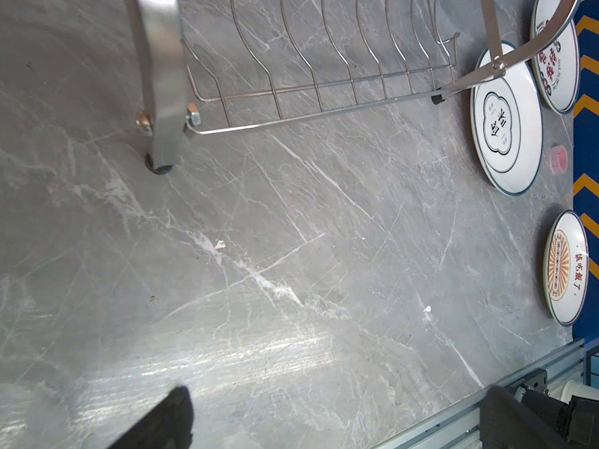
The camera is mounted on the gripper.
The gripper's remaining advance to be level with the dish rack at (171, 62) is 5 cm.
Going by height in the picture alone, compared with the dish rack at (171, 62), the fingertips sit lower.
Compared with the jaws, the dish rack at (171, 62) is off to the left.
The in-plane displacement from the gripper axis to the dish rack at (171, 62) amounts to 5 cm left and 9 cm up.
